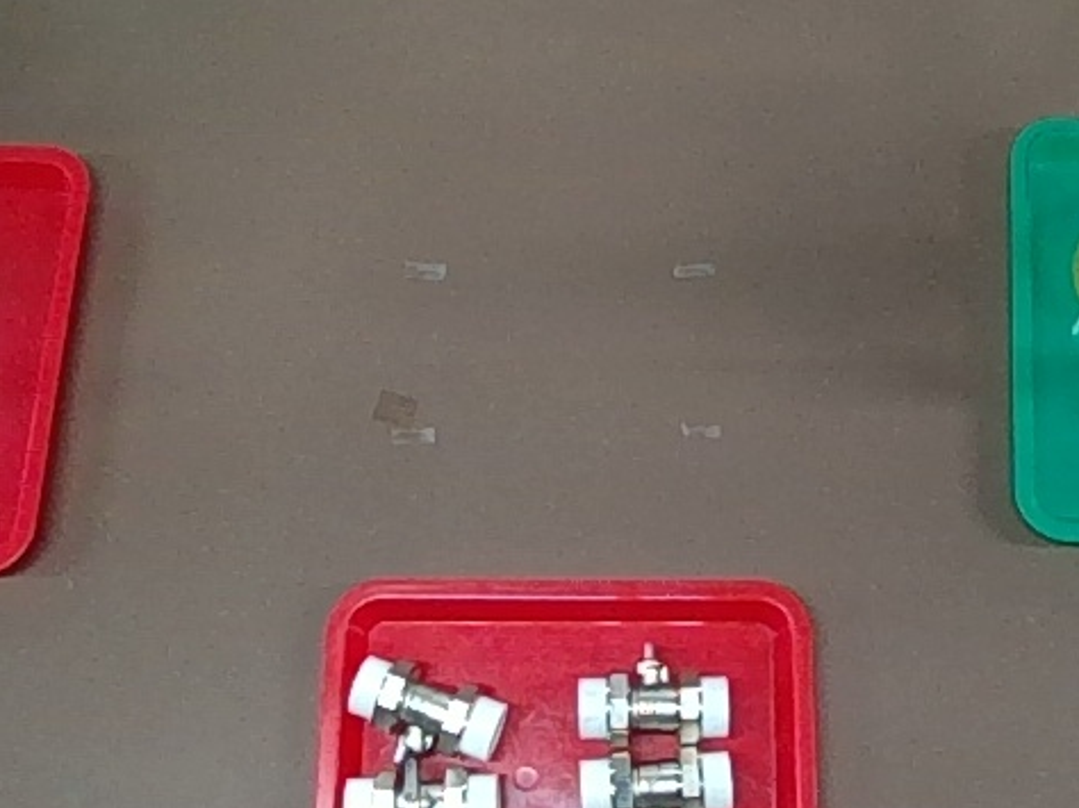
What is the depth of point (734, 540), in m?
1.080
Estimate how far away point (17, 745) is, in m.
1.032
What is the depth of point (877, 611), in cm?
106.4
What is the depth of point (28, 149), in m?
1.162
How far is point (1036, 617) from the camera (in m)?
1.060
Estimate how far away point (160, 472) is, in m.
1.096
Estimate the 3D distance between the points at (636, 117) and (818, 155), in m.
0.149
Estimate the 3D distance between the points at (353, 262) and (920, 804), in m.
0.578
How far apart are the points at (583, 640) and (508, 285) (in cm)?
28.0
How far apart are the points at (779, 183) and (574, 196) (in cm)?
16.2
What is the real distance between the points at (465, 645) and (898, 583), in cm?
31.3
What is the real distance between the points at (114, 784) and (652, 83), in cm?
66.4
